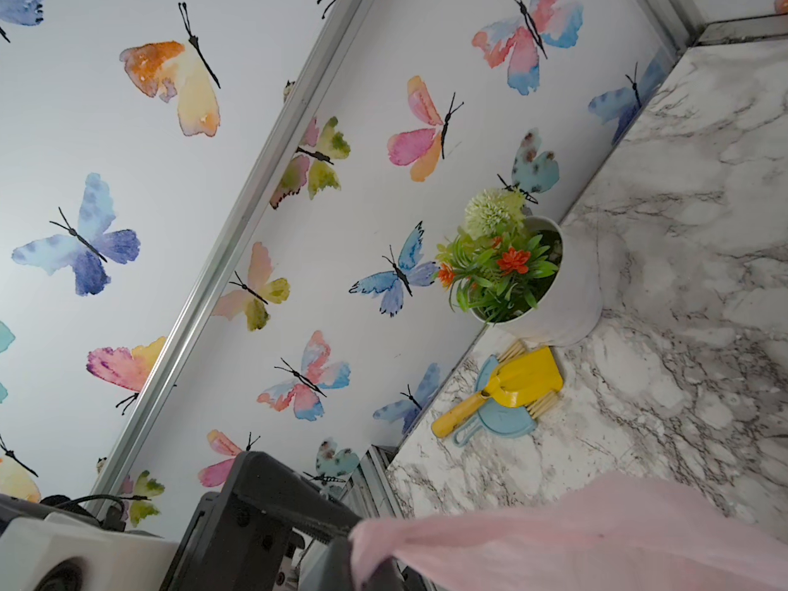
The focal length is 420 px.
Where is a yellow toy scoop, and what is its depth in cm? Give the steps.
Pixel: (525, 377)
Edges: (446, 412), (557, 367)
Apparent size = sqrt((557 - 446)**2 + (412 - 367)**2) = 120 px
True size ~ 15.8 cm
Depth = focal length * true size / apparent size = 420 * 15.8 / 120 = 55.3 cm
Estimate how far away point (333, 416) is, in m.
0.720
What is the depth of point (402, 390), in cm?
73.5
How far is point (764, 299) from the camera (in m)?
0.382
